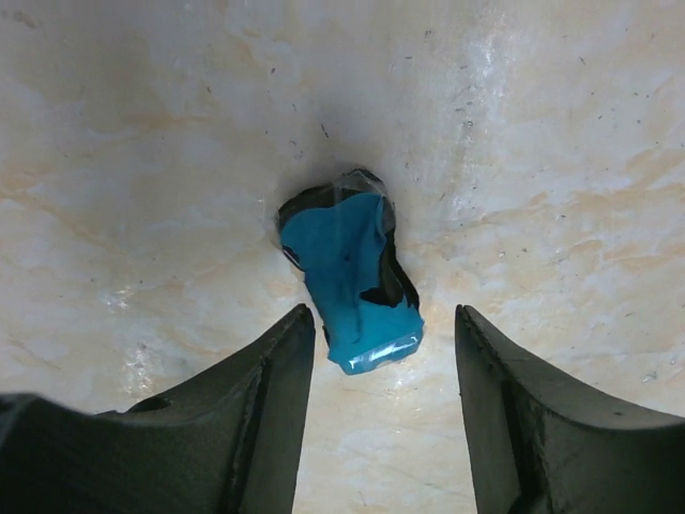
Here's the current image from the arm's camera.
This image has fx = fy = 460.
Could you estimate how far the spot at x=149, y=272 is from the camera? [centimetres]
16.7 cm
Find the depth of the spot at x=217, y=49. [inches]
5.0 in
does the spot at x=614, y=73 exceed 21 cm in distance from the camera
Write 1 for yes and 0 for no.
0
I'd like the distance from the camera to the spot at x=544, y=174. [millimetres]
157 mm
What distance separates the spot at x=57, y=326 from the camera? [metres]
0.177 m
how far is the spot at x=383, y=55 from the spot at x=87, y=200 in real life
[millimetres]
100 mm
